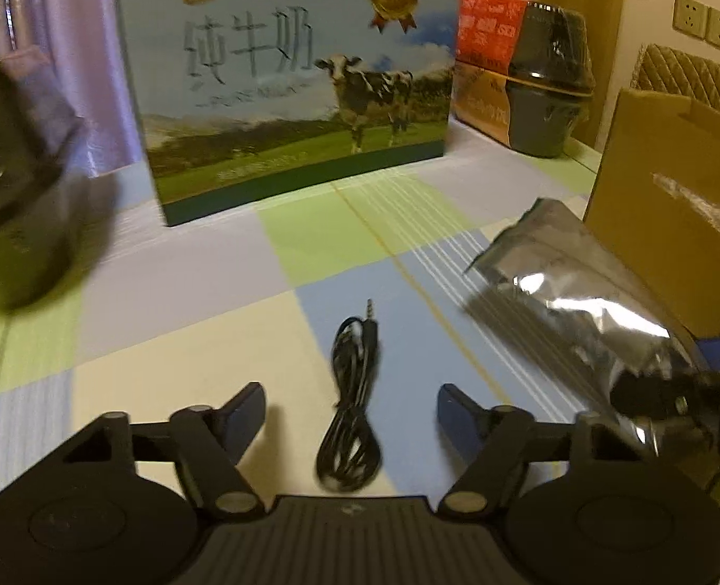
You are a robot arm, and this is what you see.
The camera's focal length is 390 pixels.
[request] Figure out whether the spot at <668, 416> or the spot at <167, 252> is nearer the camera.
[reply] The spot at <668, 416>.
[request] Estimate how far from the lens the red package located at <491, 27> is. Use inches.
[reply] 12.9 in.
[request] Report the depth difference of the spot at <101, 2> with respect to the spot at <122, 394>. Use inches.
[reply] 20.0 in.
